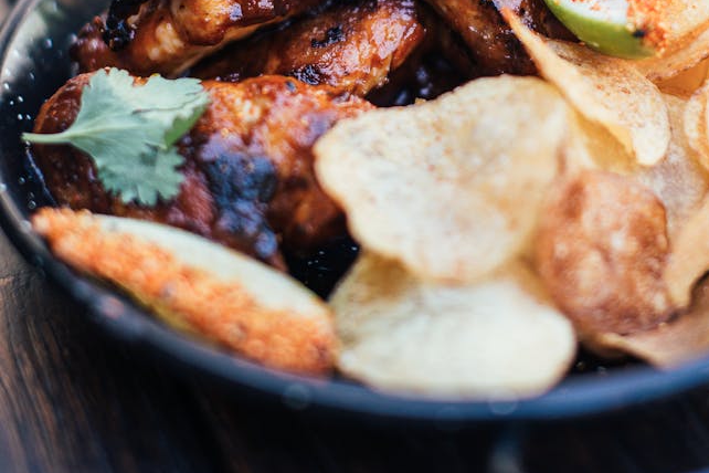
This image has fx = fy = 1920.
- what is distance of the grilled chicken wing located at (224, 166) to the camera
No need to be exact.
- It's 35 centimeters away.
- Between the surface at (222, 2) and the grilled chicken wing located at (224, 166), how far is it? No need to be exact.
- About 4 centimeters apart.
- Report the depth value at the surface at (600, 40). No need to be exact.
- About 37 centimeters.
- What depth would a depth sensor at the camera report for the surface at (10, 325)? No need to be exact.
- Its depth is about 36 centimeters.
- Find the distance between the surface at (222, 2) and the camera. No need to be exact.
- About 37 centimeters from the camera.
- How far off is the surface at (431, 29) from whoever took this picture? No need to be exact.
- I'd estimate 39 centimeters.
